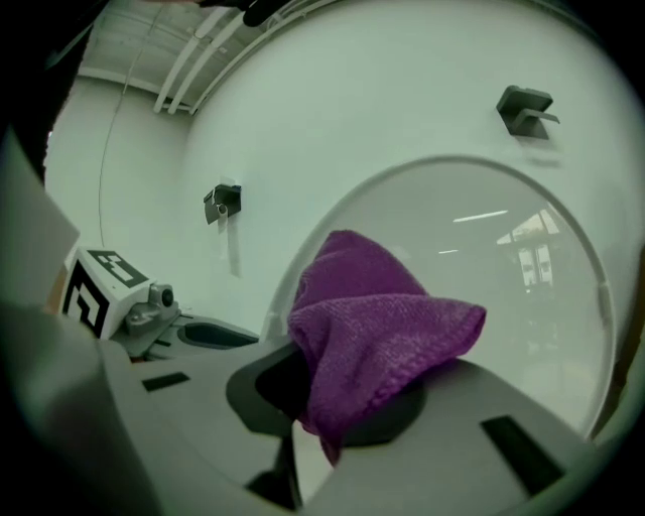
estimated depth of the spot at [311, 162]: 16.7 inches
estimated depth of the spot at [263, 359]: 2.4 inches
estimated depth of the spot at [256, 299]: 23.3 inches
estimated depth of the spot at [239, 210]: 23.7 inches
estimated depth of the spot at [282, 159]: 18.7 inches
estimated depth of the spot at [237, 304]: 26.3 inches
